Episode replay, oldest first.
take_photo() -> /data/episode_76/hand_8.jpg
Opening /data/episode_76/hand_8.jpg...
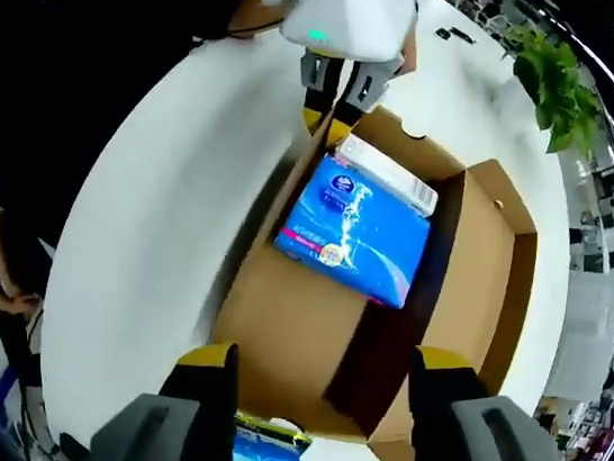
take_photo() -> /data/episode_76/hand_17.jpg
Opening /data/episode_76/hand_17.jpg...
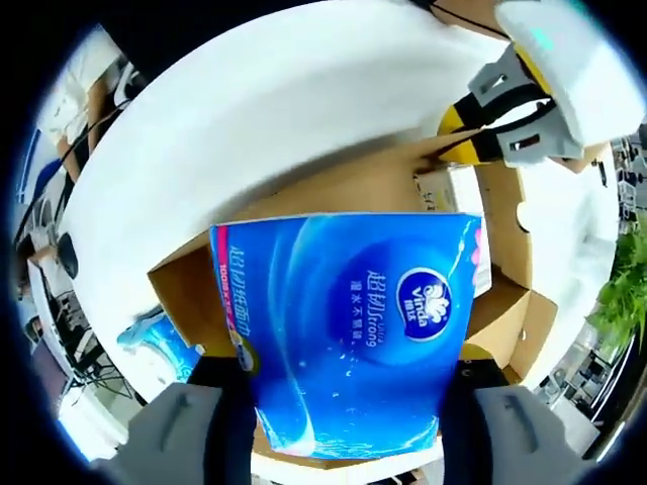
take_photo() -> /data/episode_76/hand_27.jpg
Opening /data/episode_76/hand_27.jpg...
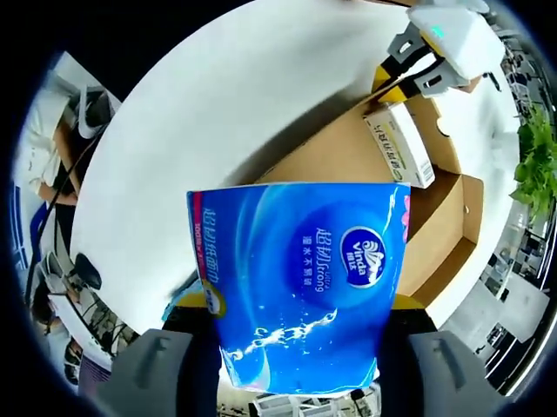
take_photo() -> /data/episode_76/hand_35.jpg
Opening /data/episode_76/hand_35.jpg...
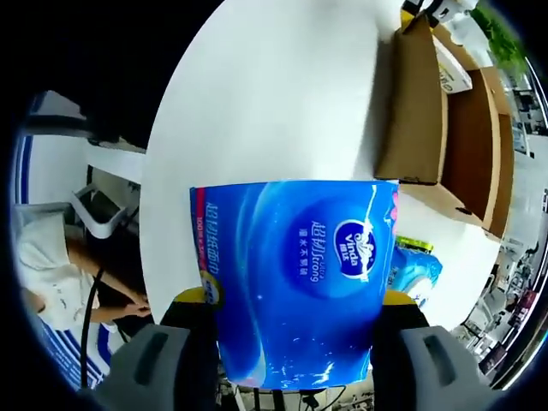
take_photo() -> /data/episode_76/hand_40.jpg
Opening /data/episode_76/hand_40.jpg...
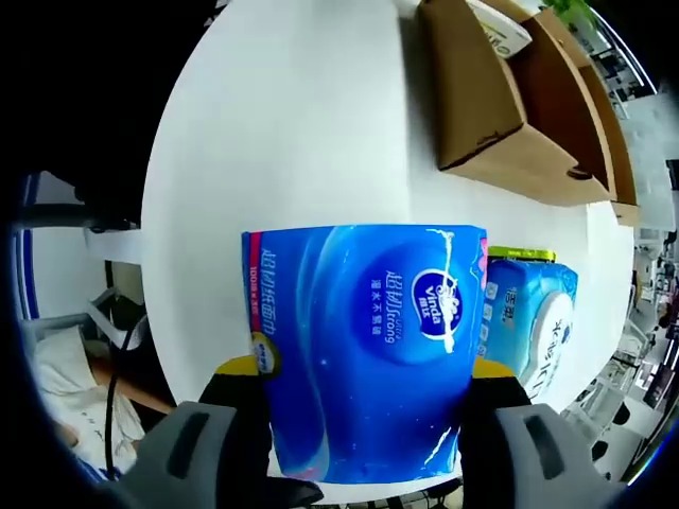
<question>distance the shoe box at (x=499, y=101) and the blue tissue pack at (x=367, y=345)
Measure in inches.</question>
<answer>5.4 in.</answer>
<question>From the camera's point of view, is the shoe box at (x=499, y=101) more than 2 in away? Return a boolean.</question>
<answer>True</answer>
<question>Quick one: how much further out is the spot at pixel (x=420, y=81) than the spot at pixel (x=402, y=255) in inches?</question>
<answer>3.6 in.</answer>
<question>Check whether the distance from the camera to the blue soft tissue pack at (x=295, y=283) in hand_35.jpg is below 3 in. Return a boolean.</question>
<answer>True</answer>
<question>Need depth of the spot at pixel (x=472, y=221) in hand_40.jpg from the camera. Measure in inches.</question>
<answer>6.5 in.</answer>
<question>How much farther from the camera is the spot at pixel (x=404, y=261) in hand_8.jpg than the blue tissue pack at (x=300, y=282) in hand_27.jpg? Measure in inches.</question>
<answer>5.8 in.</answer>
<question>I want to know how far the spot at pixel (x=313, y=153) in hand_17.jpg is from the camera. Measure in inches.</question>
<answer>7.3 in.</answer>
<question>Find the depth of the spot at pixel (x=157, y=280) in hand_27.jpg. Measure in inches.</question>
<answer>9.3 in.</answer>
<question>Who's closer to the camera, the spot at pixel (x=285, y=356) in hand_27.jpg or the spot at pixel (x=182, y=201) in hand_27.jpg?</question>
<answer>The spot at pixel (x=285, y=356) in hand_27.jpg.</answer>
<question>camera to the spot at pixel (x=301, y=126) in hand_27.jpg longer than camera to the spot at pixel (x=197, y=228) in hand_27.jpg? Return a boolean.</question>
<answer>True</answer>
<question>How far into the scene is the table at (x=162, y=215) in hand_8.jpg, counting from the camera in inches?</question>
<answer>9.0 in.</answer>
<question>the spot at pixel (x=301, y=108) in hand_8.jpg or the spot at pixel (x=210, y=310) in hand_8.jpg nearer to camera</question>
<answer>The spot at pixel (x=210, y=310) in hand_8.jpg.</answer>
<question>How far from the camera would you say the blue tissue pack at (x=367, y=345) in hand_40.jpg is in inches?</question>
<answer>2.4 in.</answer>
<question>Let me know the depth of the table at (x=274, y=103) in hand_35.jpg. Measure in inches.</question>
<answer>6.2 in.</answer>
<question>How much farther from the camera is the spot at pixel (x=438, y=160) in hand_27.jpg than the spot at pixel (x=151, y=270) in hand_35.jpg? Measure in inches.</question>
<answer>1.1 in.</answer>
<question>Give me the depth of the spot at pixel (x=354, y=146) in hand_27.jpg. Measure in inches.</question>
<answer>9.1 in.</answer>
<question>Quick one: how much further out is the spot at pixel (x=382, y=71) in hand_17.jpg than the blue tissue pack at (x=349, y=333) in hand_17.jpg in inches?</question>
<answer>4.4 in.</answer>
